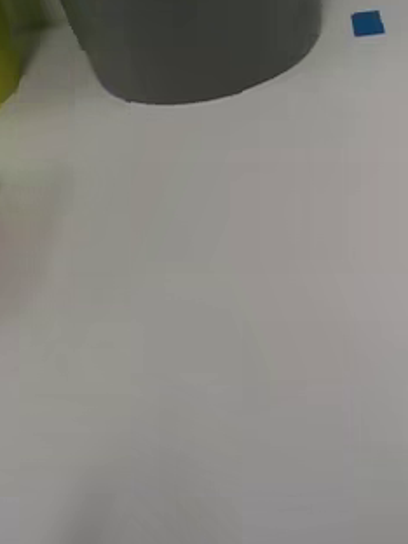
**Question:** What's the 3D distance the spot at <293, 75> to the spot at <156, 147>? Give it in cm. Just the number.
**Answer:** 9.7

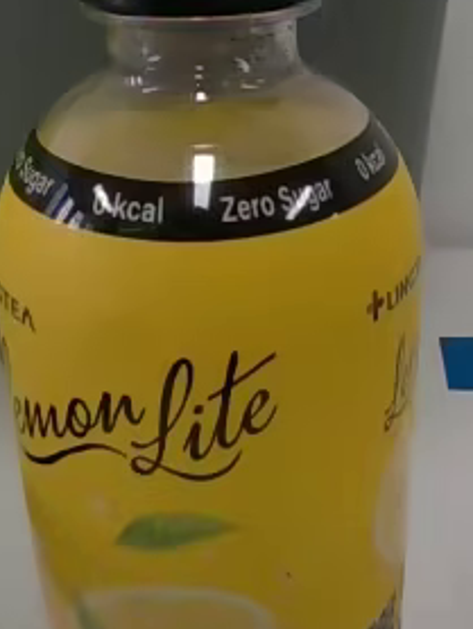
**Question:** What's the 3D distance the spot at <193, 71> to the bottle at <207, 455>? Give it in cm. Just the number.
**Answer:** 4.7

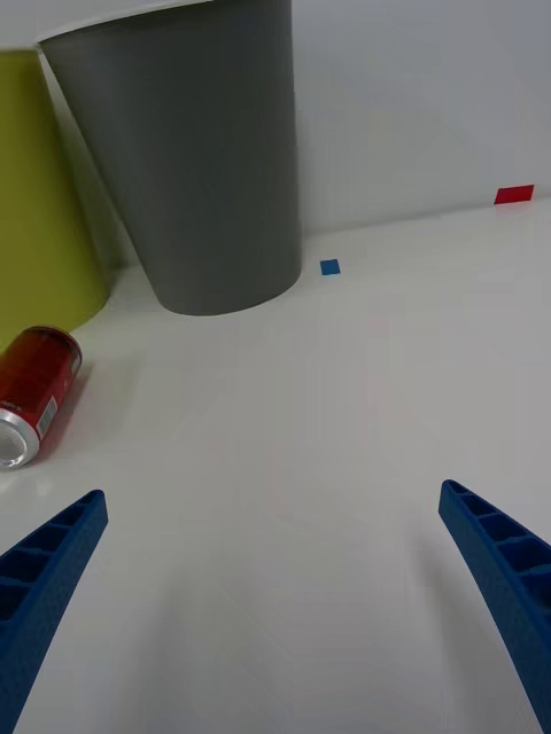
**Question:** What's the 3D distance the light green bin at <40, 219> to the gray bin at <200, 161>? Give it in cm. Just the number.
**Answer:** 15.9

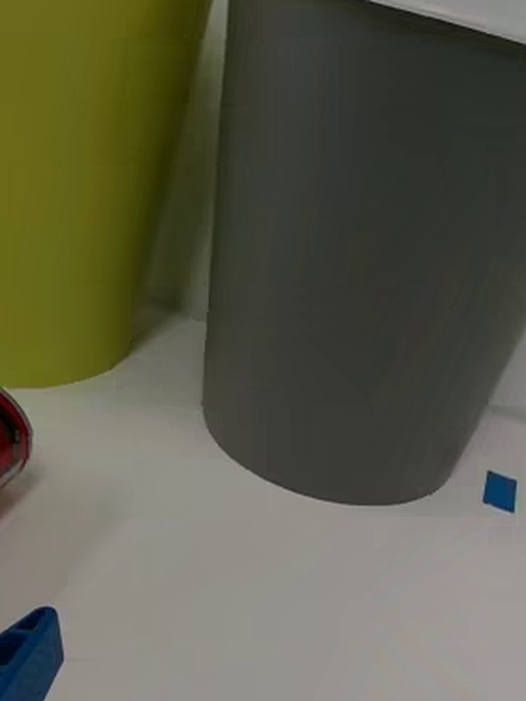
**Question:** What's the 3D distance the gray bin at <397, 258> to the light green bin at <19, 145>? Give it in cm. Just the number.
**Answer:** 17.8

